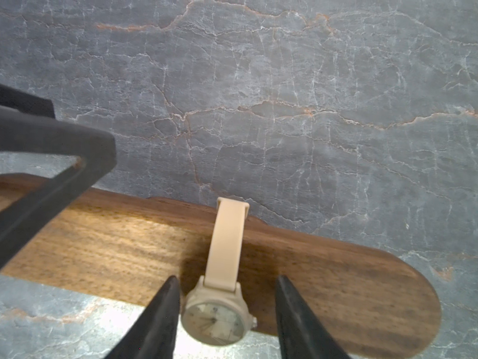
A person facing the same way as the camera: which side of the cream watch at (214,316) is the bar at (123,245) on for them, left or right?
Left

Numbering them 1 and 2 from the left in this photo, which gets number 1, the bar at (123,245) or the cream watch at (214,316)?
The bar

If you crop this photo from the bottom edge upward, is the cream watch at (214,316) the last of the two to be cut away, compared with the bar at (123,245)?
No

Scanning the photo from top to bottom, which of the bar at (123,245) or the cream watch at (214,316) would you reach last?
The cream watch

